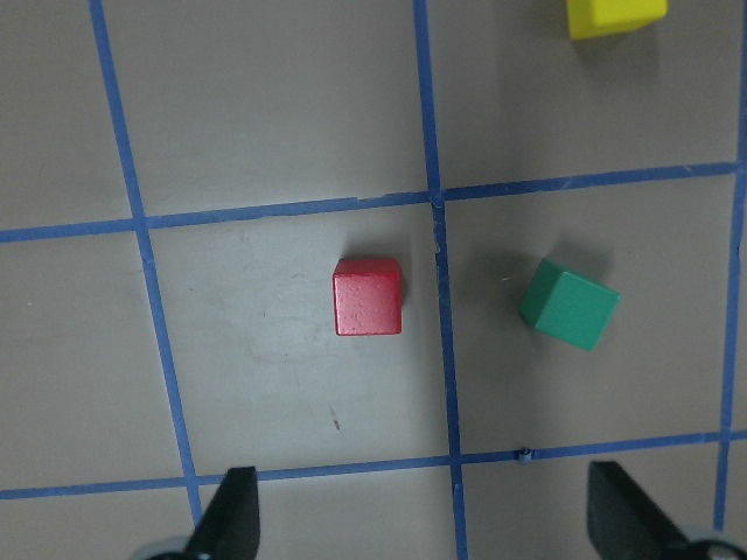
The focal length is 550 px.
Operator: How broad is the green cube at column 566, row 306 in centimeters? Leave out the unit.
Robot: 6.3
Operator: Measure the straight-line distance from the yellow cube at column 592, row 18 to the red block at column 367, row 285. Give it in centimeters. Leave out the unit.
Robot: 23.2
